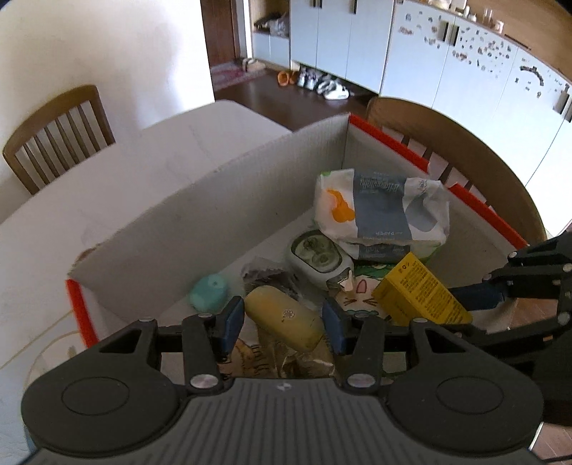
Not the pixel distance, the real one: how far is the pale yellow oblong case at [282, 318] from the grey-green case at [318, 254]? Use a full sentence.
The vector from the pale yellow oblong case at [282, 318] to the grey-green case at [318, 254] has a length of 8.8 cm.
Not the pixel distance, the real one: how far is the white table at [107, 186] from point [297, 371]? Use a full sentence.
The vector from the white table at [107, 186] to point [297, 371] has a length of 36.6 cm.
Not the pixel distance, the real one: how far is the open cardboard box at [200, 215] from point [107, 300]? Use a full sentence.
The vector from the open cardboard box at [200, 215] to point [107, 300] has a length of 10.1 cm.
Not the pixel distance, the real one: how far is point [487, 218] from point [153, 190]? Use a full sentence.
The vector from point [487, 218] to point [153, 190] has a length of 37.8 cm.
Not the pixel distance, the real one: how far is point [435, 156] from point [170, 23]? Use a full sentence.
The vector from point [435, 156] to point [170, 23] has a length of 108.2 cm.
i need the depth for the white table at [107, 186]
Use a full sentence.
The white table at [107, 186] sits 33.6 cm from the camera.
